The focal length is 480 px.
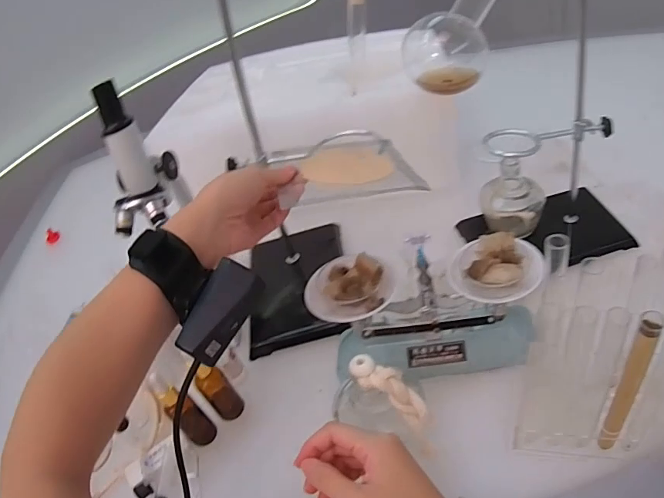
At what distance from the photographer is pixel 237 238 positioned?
13.82 inches

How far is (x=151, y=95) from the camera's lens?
112.2cm

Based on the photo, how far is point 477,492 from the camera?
1.080ft

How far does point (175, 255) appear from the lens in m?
0.30

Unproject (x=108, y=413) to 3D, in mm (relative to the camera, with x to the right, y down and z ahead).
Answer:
(-142, 99, 258)

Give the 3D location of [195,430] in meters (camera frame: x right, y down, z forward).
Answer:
(-0.140, 0.175, 0.430)

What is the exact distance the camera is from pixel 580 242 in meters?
0.50

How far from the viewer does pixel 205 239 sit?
0.33m

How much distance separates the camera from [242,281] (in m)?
0.31

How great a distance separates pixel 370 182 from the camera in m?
0.40

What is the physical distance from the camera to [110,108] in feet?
1.40

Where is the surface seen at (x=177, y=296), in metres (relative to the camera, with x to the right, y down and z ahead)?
(-0.104, 0.031, 0.305)
